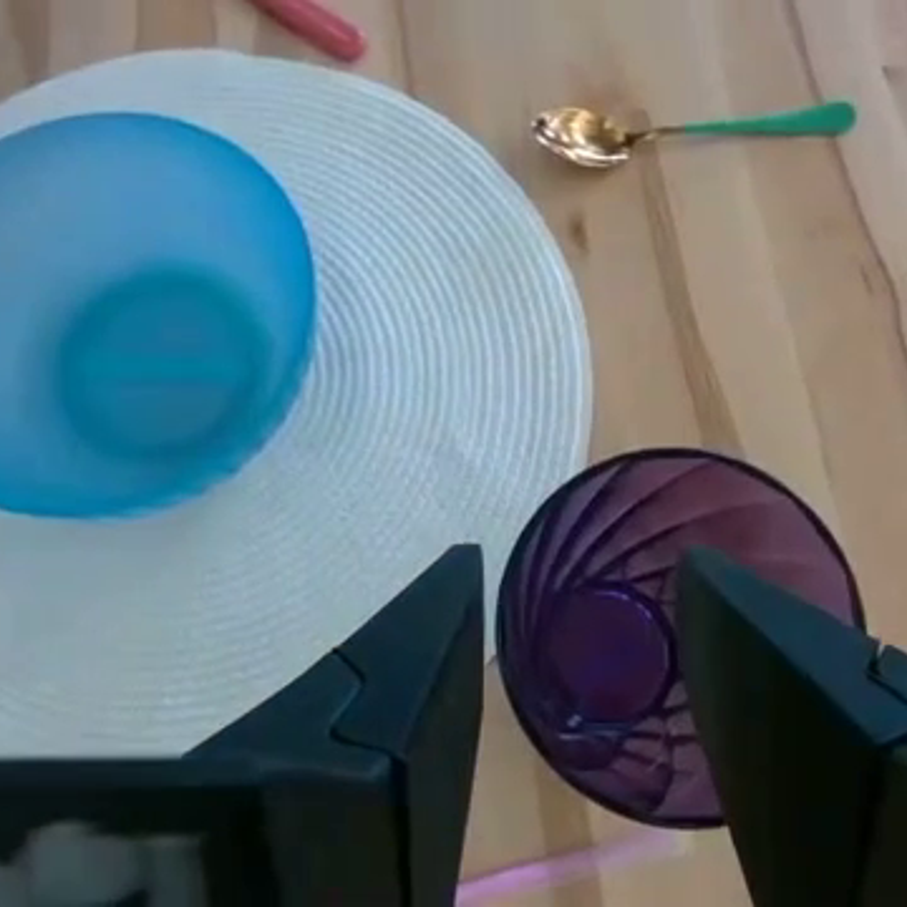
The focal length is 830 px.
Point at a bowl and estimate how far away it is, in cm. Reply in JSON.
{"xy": [84, 341], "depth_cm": 37.6}
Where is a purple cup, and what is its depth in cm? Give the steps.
Position in the image: (661, 502)
Edges: (555, 770), (768, 473)
Size in pixels = √((768 − 555)² + (770 − 473)²) = 365 px
Physical size ≈ 8.9 cm
Depth = focal length × physical size ÷ size in pixels = 830 × 8.9 ÷ 365 = 20.2 cm
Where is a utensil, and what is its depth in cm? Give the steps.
Position in the image: (578, 134)
Edges: (535, 138), (845, 132)
Size in pixels = √((845 − 535)² + (138 − 132)²) = 310 px
Physical size ≈ 16.4 cm
Depth = focal length × physical size ÷ size in pixels = 830 × 16.4 ÷ 310 = 43.9 cm
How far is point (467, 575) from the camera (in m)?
0.094
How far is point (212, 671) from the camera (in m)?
0.339
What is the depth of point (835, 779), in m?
0.066
